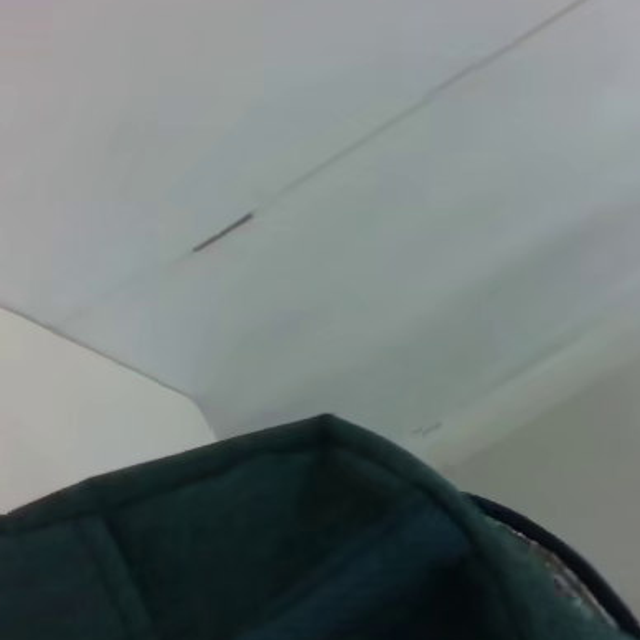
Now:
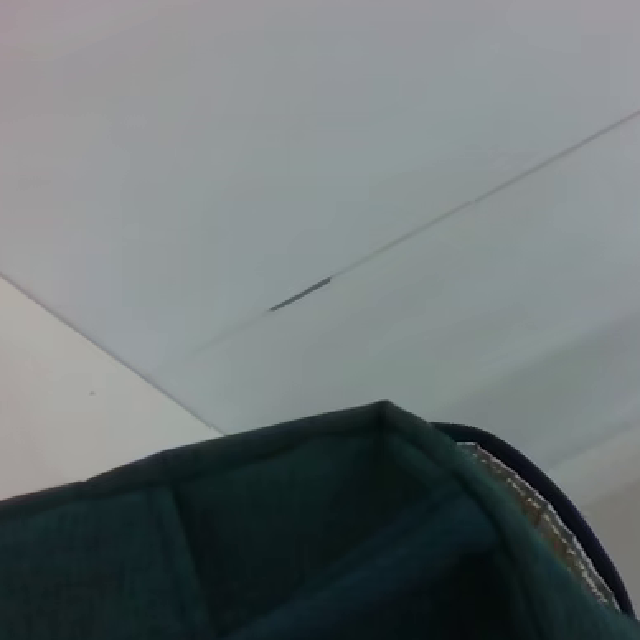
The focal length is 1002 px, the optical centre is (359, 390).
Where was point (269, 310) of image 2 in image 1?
[189, 253]
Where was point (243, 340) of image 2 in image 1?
[165, 286]
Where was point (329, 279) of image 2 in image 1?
[251, 214]
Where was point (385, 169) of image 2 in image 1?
[298, 92]
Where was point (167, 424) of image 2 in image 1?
[91, 382]
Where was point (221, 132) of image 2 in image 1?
[103, 67]
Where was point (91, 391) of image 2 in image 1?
out of view
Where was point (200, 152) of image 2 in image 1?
[81, 91]
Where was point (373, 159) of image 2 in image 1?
[283, 82]
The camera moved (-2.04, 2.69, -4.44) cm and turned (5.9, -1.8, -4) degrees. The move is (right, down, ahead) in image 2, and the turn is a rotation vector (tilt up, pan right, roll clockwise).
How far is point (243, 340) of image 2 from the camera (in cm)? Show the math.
In image 1: (165, 286)
Lens distortion: small
Corrected for the turn = (165, 286) rotated by (-5.9, 1.8, 4) degrees = (203, 378)
Shift in x = 203 - 243 = -40 px
Pixels from centre = 203 - 359 = -156 px
Depth = (focal length × move right - pixels from centre × move ahead) / shift = (1002 × (-2.04) - (-156) × (-4.44)) / (-40) = (-2044.08 - 692.64) / (-40) = -2736.72 / (-40) = 68.4 cm
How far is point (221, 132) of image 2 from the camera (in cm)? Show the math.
In image 1: (103, 67)
Lens distortion: small
Corrected for the turn = (103, 67) rotated by (-5.9, 1.8, 4) degrees = (162, 164)
Shift in x = 162 - 221 = -59 px
Pixels from centre = 162 - 359 = -197 px
Depth = (focal length × move right - pixels from centre × move ahead) / shift = (1002 × (-2.04) - (-197) × (-4.44)) / (-59) = (-2044.08 - 874.68) / (-59) = -2918.76 / (-59) = 49.5 cm
